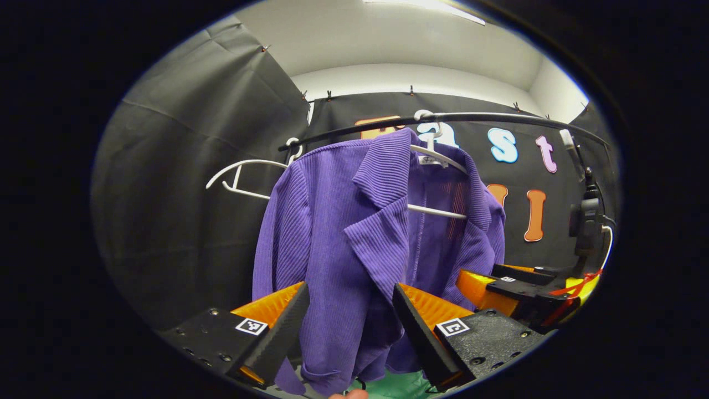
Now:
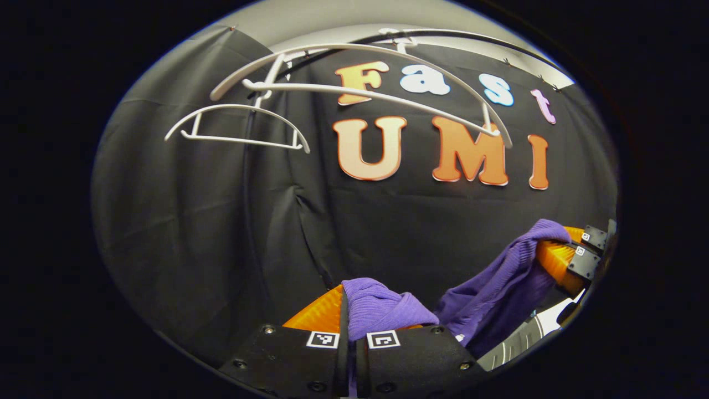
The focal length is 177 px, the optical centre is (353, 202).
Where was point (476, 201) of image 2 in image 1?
hidden
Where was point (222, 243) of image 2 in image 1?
[236, 278]
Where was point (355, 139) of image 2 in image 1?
hidden
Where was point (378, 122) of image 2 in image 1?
hidden
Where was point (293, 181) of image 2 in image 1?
hidden
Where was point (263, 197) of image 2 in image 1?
hidden
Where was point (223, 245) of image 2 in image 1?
[236, 281]
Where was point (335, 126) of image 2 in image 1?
hidden
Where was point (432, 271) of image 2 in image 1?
hidden
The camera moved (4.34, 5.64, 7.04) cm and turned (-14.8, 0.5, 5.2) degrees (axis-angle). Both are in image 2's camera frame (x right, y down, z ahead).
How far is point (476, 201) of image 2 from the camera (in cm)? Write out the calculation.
Match in image 1: hidden, so can't triangulate
Depth by eye ≈ 58.7 cm
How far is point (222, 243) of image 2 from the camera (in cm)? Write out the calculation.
Match in image 1: (236, 278)
Lens distortion: too large to triangulate
Depth by eye ≈ 45.0 cm
